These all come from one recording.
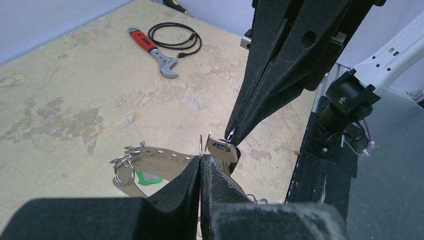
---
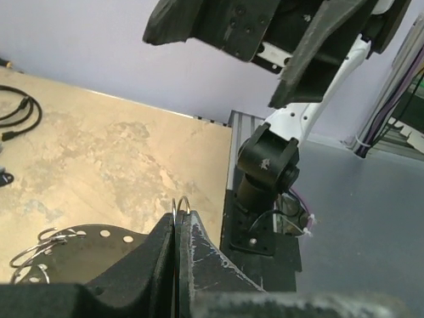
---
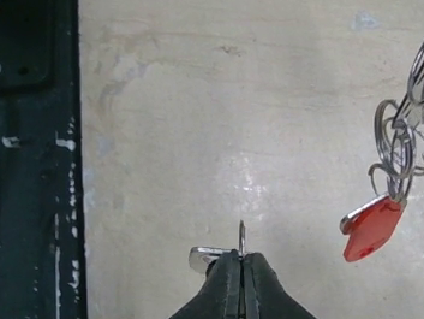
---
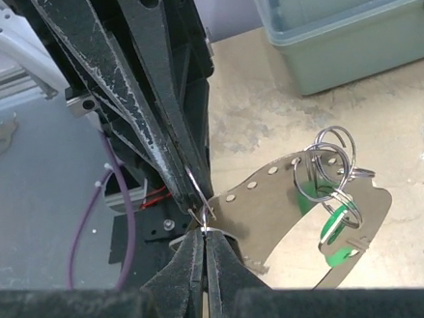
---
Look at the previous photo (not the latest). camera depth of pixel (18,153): 29.3 centimeters.
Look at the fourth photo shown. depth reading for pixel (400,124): 48.1 centimeters.
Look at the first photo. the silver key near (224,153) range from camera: 15.5 centimeters.
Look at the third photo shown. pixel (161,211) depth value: 27.4 centimeters.
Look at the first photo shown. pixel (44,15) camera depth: 58.9 centimeters.
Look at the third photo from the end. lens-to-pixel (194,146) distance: 72.3 centimeters.
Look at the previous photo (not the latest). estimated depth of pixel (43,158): 29.1 centimeters.
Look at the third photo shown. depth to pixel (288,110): 29.7 centimeters.
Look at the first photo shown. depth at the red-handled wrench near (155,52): 60.9 centimeters.
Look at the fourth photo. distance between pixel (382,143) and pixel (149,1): 38.6 centimeters.
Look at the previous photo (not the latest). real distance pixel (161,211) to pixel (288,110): 9.2 centimeters.
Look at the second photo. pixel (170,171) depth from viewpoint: 64.7 centimeters.
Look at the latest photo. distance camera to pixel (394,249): 40.2 centimeters.
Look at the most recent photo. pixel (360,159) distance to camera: 47.2 centimeters.
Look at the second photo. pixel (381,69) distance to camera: 74.6 centimeters.
